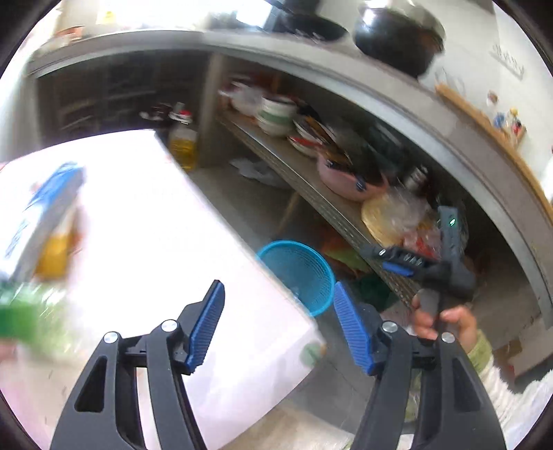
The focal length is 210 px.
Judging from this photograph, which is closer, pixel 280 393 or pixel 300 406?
pixel 280 393

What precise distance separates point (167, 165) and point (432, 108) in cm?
47.7

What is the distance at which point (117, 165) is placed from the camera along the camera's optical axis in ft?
0.97

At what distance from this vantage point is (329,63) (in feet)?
1.12

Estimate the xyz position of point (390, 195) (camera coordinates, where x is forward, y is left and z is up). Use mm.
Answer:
(562, -342, 116)

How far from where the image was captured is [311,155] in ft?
2.44

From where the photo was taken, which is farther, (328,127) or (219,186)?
(219,186)

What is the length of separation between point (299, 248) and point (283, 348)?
459mm

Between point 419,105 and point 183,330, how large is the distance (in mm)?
429

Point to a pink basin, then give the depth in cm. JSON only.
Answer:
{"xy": [345, 179], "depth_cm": 57.4}

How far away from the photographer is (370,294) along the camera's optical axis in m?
0.81

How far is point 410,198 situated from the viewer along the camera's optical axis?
0.53 meters

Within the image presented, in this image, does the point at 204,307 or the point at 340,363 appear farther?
the point at 340,363

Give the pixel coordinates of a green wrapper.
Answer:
(24,311)

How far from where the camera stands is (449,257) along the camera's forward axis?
0.18m

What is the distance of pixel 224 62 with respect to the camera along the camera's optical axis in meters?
0.69

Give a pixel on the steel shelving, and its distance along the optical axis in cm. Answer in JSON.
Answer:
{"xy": [311, 179], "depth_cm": 65.9}

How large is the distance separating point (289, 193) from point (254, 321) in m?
1.00

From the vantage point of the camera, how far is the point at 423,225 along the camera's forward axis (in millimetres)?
476

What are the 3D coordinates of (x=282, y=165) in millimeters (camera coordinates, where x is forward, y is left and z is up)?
(690, -24, 228)

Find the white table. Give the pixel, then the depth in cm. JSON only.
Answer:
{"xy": [145, 214], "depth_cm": 25.4}
